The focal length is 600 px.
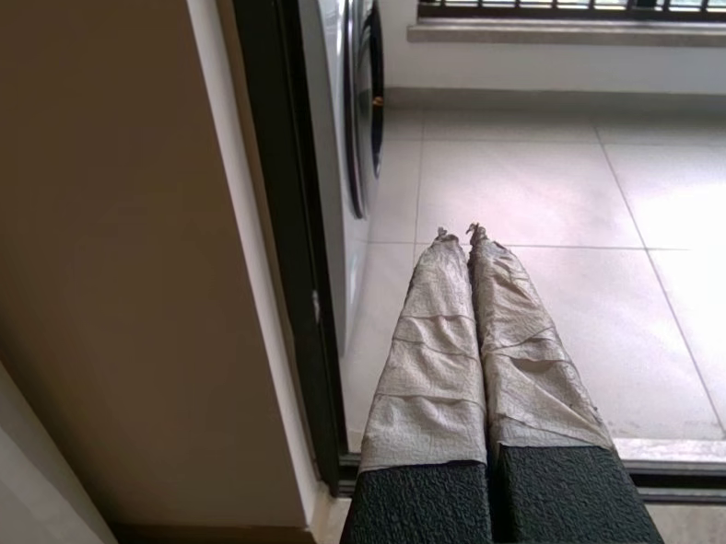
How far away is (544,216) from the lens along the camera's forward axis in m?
1.50

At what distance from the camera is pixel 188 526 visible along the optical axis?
835 millimetres

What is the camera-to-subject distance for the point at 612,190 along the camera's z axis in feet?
5.13

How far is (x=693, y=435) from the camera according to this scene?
1.03 m

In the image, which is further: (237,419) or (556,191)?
(556,191)

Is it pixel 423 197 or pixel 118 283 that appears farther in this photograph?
pixel 423 197

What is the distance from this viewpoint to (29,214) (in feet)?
1.54

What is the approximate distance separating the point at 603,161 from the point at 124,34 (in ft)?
5.02

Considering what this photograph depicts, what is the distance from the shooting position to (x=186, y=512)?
80.5 centimetres

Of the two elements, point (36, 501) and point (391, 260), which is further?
point (391, 260)

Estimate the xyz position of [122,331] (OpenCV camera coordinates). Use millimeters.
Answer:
(-216, 55, 562)

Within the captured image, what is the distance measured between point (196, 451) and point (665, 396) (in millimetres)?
866

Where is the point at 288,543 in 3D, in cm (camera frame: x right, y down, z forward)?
(-10.6, 39.5, 86.7)

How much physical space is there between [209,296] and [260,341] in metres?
0.07

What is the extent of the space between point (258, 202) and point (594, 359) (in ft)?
2.83

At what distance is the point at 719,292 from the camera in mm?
1280

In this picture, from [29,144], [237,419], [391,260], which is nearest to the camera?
[29,144]

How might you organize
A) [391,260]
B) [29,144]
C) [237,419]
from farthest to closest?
[391,260] → [237,419] → [29,144]

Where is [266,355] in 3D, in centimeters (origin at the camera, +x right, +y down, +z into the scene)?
(-9.3, 8.3, 59.9)

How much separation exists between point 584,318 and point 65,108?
1.09 metres

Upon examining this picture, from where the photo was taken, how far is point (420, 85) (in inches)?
79.22

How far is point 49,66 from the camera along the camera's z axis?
394 mm

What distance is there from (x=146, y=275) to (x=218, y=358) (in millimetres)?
120
